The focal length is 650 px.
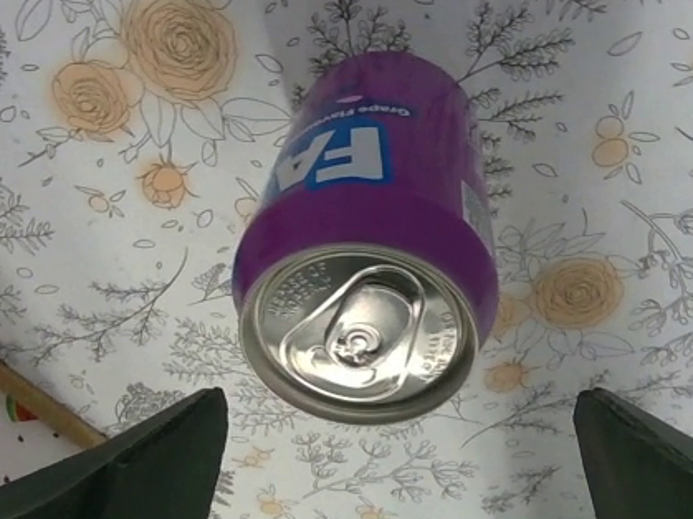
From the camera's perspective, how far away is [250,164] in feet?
0.830

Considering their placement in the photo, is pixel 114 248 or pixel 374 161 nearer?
pixel 374 161

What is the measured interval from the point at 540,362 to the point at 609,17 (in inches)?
6.06

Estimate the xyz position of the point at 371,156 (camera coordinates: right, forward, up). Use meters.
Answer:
(0.006, 0.151, 0.024)

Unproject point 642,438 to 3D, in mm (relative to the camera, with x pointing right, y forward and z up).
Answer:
(47, 99, -29)

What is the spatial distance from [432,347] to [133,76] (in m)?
0.158

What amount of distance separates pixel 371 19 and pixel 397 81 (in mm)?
36

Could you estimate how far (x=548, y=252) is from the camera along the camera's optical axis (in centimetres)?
26.0

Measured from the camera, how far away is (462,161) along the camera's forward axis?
0.556 feet

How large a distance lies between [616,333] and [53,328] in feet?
0.848

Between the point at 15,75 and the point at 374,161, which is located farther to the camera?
the point at 15,75

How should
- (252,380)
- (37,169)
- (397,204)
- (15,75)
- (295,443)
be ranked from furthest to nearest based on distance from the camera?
(295,443)
(252,380)
(37,169)
(15,75)
(397,204)

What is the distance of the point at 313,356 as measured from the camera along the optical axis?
0.147 metres

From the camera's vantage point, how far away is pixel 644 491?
9.8cm

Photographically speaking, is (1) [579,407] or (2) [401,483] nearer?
(1) [579,407]

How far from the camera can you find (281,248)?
13.7 cm

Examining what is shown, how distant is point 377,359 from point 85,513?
0.074m

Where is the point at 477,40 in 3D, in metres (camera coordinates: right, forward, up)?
(0.044, 0.217, 0.073)

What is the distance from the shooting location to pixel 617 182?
0.240 meters

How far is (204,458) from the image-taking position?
136mm

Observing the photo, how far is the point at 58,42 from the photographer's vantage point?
0.769 feet

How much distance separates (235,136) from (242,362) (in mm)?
116

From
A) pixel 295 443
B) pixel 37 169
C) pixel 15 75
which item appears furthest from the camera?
pixel 295 443
